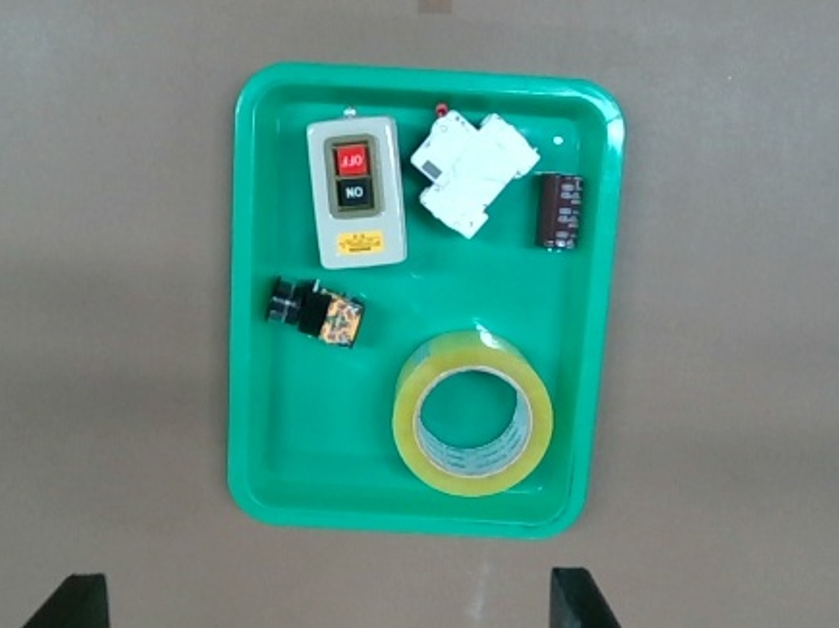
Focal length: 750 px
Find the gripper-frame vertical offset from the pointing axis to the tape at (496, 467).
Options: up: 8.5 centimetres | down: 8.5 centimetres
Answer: down: 8.5 centimetres
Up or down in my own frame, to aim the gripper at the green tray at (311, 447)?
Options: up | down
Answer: down
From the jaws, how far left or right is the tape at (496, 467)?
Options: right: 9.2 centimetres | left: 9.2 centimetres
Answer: right: 9.2 centimetres
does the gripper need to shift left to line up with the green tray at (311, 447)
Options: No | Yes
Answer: Yes
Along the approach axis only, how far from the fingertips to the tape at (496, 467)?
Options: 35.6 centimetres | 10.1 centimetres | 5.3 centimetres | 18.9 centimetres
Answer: 35.6 centimetres
